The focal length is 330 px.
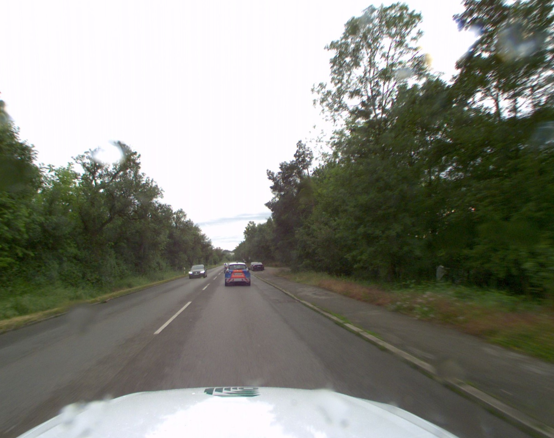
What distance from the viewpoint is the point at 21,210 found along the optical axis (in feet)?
45.9

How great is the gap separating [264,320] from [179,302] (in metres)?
5.40

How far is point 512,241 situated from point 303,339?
856 cm

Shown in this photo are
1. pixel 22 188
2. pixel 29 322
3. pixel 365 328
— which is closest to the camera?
pixel 365 328

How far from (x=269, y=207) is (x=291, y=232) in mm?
3657

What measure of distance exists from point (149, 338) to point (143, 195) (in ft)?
55.1

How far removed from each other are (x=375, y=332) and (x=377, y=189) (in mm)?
9339

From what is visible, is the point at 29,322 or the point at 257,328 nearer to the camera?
the point at 257,328

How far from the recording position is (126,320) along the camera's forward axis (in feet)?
28.4

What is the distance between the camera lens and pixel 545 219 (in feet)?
38.1

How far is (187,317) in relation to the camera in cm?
886

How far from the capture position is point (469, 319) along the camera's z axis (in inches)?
274

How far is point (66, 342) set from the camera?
6084mm

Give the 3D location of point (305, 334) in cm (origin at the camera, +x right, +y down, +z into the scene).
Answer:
(57, 240, 697)

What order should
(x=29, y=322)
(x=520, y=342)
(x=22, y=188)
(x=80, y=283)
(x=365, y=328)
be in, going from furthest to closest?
(x=80, y=283) > (x=22, y=188) > (x=29, y=322) > (x=365, y=328) > (x=520, y=342)

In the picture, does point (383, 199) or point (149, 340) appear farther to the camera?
point (383, 199)

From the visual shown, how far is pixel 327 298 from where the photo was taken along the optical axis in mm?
12821

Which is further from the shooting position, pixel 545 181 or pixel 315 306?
pixel 545 181

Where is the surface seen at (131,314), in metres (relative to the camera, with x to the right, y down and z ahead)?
(-4.62, 2.97, 9.74)

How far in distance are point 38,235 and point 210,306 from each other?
12.5m

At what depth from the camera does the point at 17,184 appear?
48.8ft

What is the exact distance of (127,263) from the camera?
29796mm

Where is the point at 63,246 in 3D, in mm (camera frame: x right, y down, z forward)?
(-12456, 1474, 17734)
